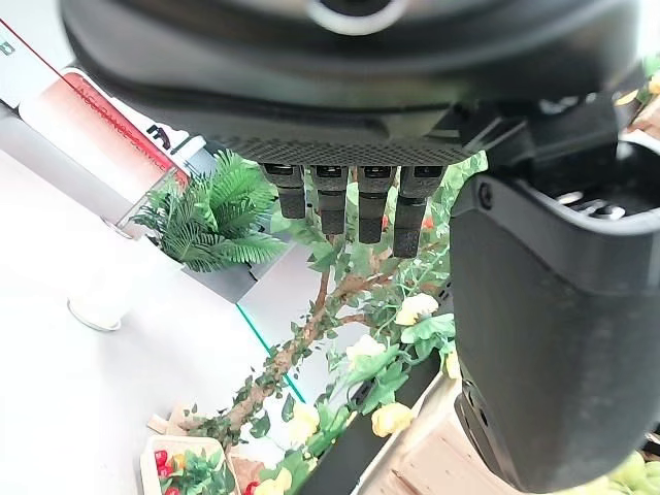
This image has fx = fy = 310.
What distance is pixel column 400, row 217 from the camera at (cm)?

16

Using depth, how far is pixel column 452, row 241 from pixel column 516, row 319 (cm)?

3

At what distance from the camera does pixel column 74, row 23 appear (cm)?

4

